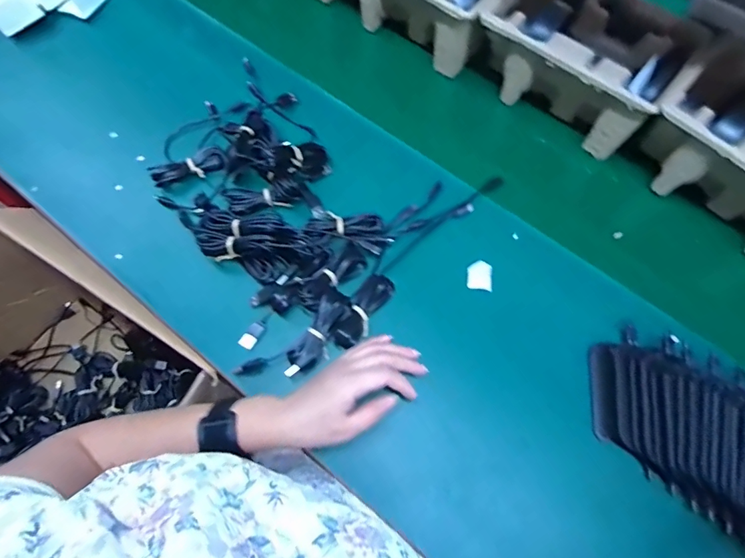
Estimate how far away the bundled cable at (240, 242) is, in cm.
48.7
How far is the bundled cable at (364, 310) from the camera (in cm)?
46.8
